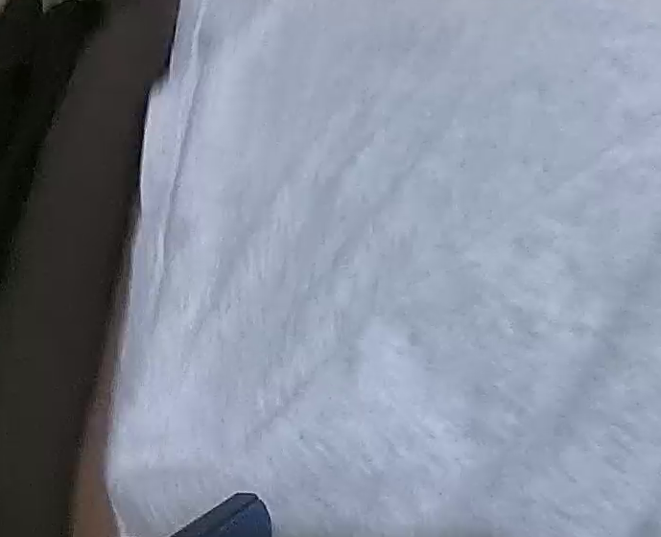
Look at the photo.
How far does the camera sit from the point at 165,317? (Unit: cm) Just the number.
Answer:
26.4
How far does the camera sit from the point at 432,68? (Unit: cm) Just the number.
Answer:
24.8
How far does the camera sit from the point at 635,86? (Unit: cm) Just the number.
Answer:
18.5
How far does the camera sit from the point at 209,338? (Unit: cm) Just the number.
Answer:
24.2
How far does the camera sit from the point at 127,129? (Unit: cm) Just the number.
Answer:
35.0
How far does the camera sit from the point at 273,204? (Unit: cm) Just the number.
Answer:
25.9
